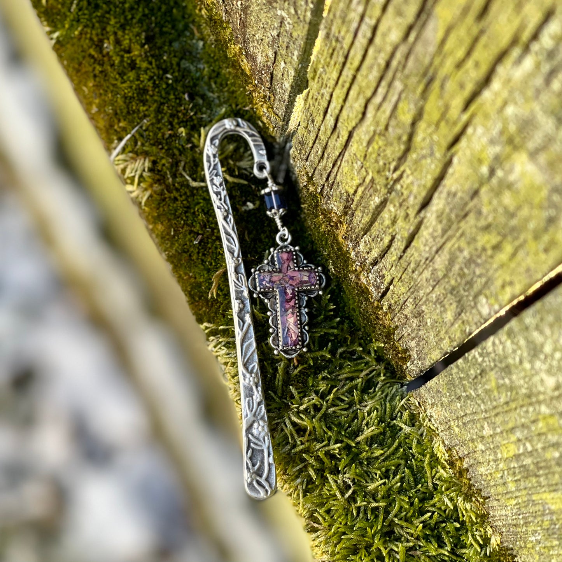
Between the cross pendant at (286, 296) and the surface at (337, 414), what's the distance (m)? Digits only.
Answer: 0.040
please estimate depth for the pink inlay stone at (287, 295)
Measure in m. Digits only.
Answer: 0.255
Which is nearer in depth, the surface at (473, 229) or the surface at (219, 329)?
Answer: surface at (473, 229)
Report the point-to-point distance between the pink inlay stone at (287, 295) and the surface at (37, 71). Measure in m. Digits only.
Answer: 0.133
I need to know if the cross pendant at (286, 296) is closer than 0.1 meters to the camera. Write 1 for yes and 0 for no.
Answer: 0
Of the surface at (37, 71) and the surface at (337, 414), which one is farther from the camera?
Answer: surface at (37, 71)
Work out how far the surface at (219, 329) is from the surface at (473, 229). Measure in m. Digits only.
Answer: 0.100
